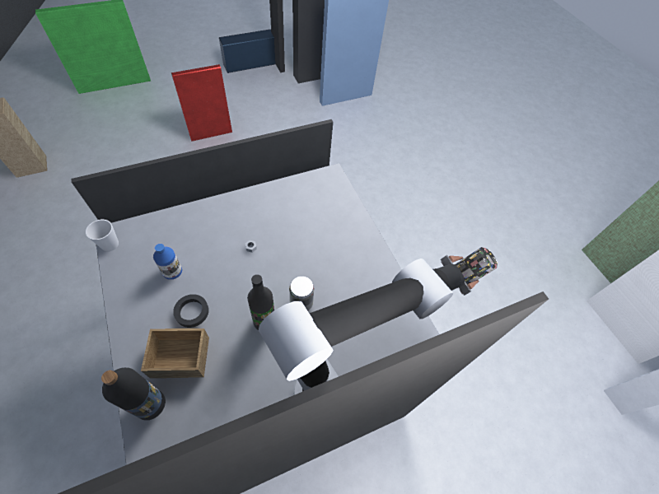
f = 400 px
1. Distance from the bottle near 167,262 to the cup near 101,231, in cm? Round it.
34
2. Estimate the distance that separates the jar near 477,265 and the spot at pixel 253,295. In cm, please. Round it.
64
3. How far away from the viewer does the jar near 477,265 sit, in cm? Round it.
111
4. Does the spot at pixel 275,348 sit beyond the 48 cm mark from the camera?
Yes.
5. I'm trying to figure out if the bottle near 167,262 or the spot at pixel 41,488 is closer to the camera. Which?
bottle near 167,262
6. distance camera the cup near 101,231
In cm, please. Round it.
145
